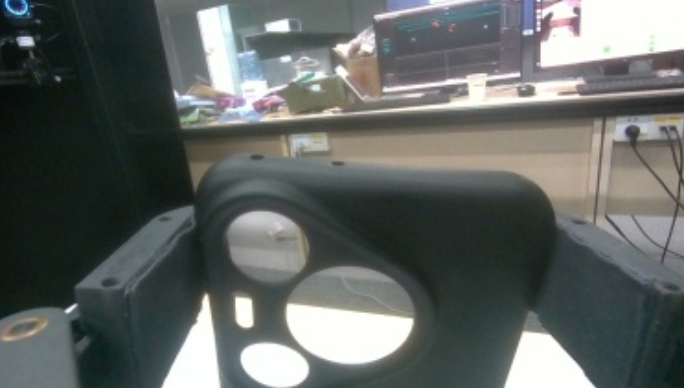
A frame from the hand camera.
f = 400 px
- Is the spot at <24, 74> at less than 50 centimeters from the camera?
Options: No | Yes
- No
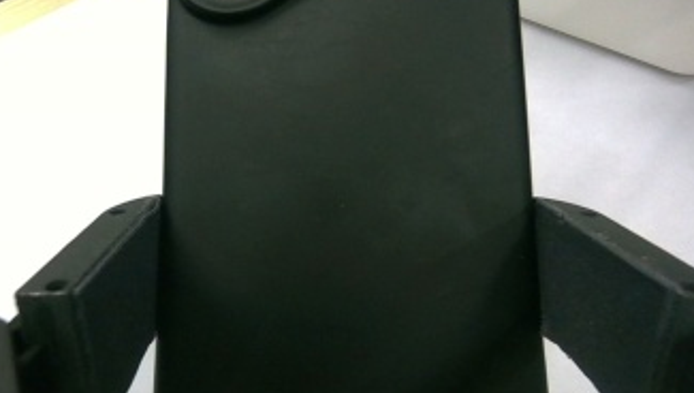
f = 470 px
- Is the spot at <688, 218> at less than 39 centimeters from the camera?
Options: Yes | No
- Yes
